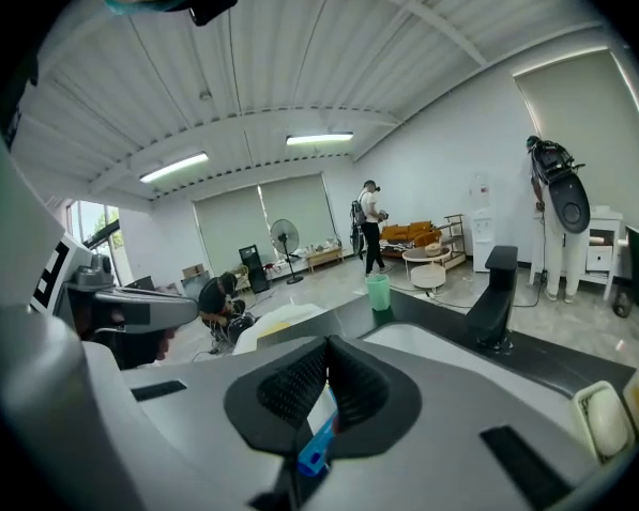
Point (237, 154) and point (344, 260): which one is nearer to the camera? point (237, 154)
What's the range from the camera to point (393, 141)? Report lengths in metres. 3.04 metres
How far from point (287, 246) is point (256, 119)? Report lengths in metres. 2.69 metres
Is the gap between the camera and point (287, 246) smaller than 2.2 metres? no
